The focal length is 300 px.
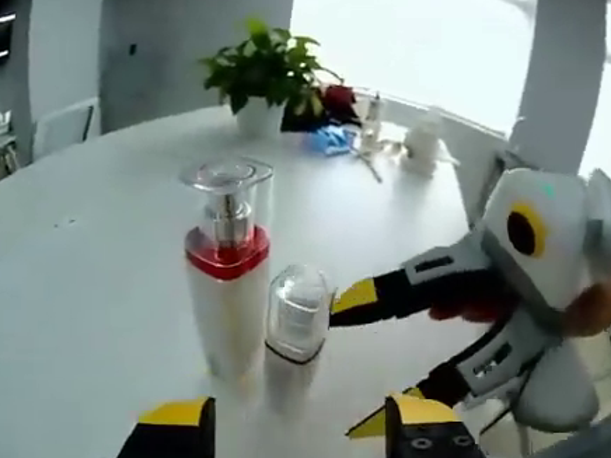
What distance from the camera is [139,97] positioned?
2495 mm

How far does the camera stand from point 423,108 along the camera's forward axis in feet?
6.177

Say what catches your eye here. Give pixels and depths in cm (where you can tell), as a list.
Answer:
- short bottle [294,335]: 13.6 cm
- tall bottle [227,272]: 13.6 cm
- white bench [24,321]

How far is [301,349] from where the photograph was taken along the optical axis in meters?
0.139

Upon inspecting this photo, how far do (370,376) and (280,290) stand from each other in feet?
0.486

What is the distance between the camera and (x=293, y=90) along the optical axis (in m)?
0.758

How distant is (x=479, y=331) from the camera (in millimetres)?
287

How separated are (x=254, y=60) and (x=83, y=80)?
225.2 cm

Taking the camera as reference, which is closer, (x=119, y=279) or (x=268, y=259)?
(x=268, y=259)

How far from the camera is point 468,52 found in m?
1.584

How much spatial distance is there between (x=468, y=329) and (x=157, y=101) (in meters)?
3.077

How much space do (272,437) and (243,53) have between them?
35.25 inches

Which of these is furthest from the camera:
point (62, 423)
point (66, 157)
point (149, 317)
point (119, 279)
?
point (66, 157)

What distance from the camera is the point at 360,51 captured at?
1883 millimetres

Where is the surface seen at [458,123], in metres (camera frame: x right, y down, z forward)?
(1.082, -0.779, 1.815)

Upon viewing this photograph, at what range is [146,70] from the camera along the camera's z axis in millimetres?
2340

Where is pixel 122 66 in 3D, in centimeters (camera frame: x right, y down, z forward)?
(-186.5, -181.6, 234.9)

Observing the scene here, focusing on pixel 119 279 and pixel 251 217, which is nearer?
pixel 251 217
